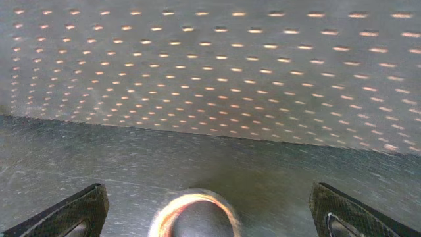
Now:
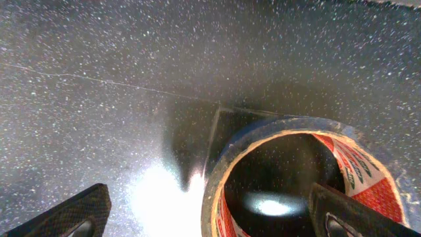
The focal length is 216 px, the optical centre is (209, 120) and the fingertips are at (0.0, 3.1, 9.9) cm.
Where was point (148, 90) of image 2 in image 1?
[129, 184]
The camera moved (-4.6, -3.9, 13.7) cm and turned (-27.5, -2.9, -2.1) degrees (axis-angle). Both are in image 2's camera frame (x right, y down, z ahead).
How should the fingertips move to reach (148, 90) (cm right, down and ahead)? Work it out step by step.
Same point in image 1: (129, 184)
Lens distortion: small, but there's too little parallax to triangulate reliably
Estimated depth: about 15.3 cm
Right of the camera = (x - centre x) * depth / focal length = (148 - 209) * 15.3 / 216 = -4.3 cm
Down from the camera = (y - centre y) * depth / focal length = (90 - 120) * 15.3 / 216 = -2.1 cm
From the fingertips = (right, down, depth) - fingertips = (-4.3, -2.1, 15.3) - (0.0, 3.1, 9.9) = (-4.3, -5.2, 5.4) cm
Is that point where the fingertips would close? no
